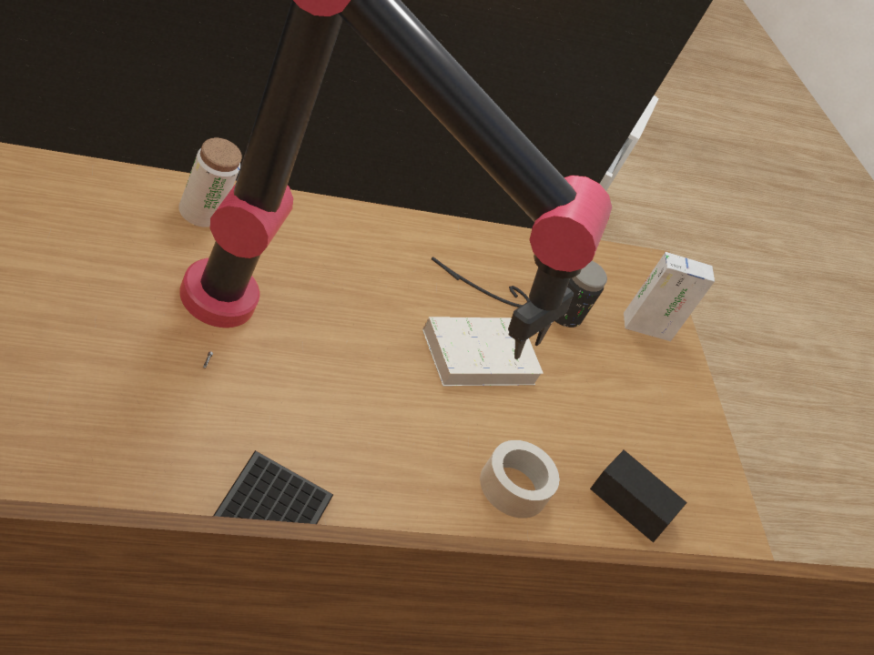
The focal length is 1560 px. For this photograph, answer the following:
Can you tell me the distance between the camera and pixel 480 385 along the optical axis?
250.7 cm

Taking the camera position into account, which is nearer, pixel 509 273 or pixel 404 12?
pixel 404 12

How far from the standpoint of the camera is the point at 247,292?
2.403m

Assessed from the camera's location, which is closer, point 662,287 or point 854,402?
point 662,287

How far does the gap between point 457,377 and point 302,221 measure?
38.7 centimetres

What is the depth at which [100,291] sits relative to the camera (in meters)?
2.341

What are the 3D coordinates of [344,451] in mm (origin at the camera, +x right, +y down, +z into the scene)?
(-137, 185, 2314)

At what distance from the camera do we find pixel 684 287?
8.707ft

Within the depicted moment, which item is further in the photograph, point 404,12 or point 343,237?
point 343,237

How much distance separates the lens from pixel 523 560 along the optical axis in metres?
1.634

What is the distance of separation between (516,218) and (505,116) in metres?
1.237

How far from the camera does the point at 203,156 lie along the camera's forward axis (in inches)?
95.09

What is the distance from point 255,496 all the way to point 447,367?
0.432 metres

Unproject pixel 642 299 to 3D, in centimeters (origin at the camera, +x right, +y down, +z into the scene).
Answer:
(35.5, -4.8, 269.0)

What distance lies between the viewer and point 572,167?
3.199m

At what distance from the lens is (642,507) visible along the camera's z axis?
2.402 metres

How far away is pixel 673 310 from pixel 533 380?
1.032 feet
